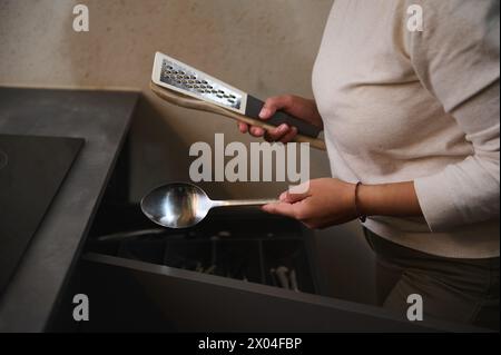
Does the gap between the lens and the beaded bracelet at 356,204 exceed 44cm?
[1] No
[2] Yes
[2] Yes
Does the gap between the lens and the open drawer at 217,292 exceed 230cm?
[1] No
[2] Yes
[1] No
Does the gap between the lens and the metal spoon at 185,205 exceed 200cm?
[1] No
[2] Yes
[1] No
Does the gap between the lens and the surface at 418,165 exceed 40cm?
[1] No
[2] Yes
[2] Yes
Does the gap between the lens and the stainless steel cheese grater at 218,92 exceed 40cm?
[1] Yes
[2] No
[1] Yes
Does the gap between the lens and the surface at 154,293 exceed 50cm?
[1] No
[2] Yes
[2] Yes
